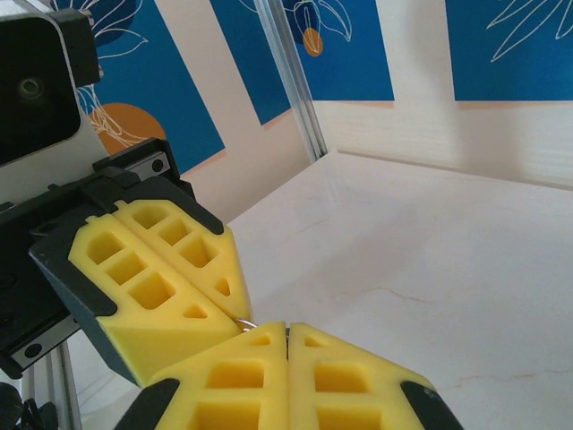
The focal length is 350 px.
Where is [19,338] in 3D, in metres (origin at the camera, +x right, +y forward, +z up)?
(-0.101, 0.132, -0.047)

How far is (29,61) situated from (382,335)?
0.423 meters

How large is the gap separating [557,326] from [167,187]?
16.45 inches

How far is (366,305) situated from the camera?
470 millimetres

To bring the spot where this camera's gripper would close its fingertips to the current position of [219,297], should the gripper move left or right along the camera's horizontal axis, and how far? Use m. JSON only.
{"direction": "left", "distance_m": 0.021}

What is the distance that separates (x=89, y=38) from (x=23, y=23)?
0.028 meters

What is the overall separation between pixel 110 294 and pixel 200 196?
727 millimetres

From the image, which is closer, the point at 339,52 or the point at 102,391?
the point at 102,391

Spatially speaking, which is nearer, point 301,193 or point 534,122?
point 534,122

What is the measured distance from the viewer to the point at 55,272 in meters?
0.104

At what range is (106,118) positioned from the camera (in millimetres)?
661

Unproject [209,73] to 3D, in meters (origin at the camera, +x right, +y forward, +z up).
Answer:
(-0.162, 0.751, 0.304)

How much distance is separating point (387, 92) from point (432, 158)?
0.157 metres

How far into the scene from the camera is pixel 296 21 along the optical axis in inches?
30.20

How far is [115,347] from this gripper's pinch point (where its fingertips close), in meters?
0.051

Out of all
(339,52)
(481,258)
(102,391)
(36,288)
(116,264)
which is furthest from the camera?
(339,52)

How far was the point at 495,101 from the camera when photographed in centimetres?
53.8

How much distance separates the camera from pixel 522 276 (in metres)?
0.423

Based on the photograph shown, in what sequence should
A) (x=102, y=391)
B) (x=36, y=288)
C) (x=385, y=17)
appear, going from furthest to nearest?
1. (x=385, y=17)
2. (x=102, y=391)
3. (x=36, y=288)

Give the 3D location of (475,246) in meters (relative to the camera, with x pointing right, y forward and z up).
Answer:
(0.266, 0.486, -0.044)

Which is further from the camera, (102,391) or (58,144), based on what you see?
(102,391)

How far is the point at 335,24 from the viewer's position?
69.0cm

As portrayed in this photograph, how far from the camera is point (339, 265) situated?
552mm

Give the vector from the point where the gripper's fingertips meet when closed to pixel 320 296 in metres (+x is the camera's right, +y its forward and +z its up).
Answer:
(0.050, 0.418, -0.085)

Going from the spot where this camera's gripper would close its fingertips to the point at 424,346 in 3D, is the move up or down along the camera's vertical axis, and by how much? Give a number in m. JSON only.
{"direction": "down", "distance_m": 0.114}

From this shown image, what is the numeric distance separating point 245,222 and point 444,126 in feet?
1.422

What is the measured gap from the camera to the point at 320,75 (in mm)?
808
